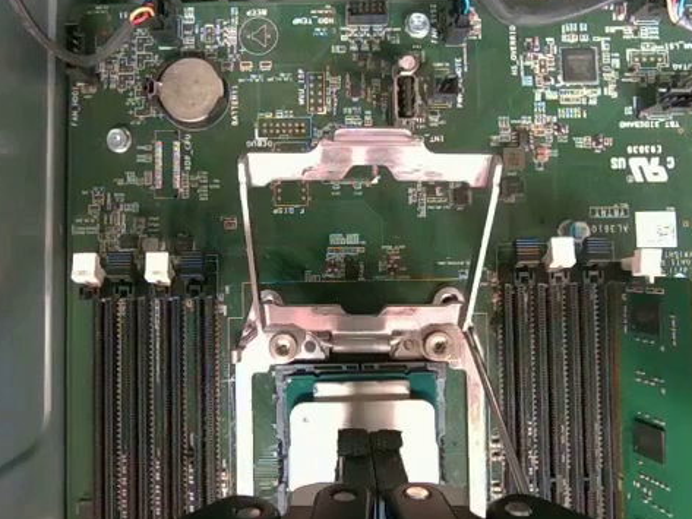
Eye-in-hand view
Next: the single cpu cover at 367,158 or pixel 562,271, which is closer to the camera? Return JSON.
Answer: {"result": "single cpu cover at 367,158"}
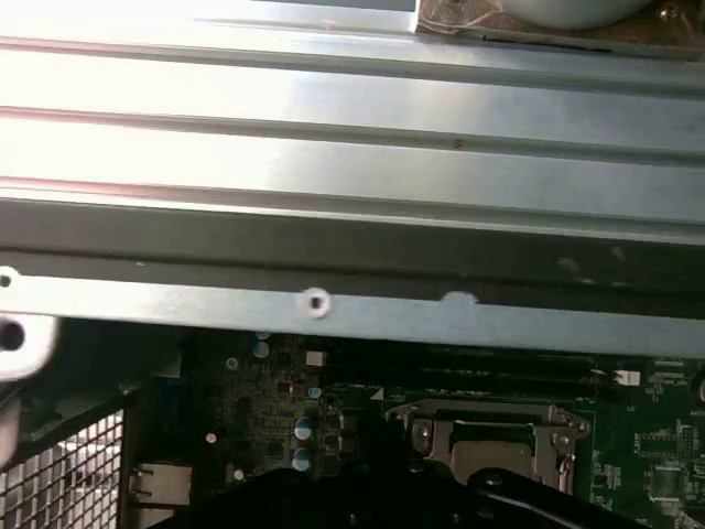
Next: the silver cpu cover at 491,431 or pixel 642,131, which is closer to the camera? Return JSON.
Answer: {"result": "silver cpu cover at 491,431"}
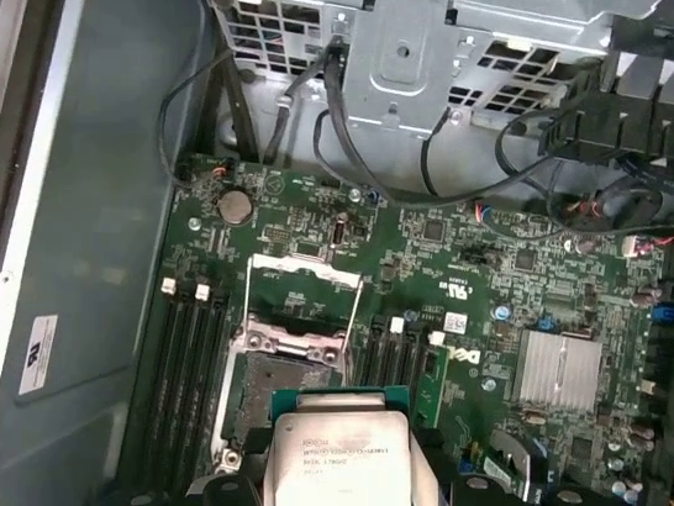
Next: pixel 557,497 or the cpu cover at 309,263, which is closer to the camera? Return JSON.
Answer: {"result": "pixel 557,497"}
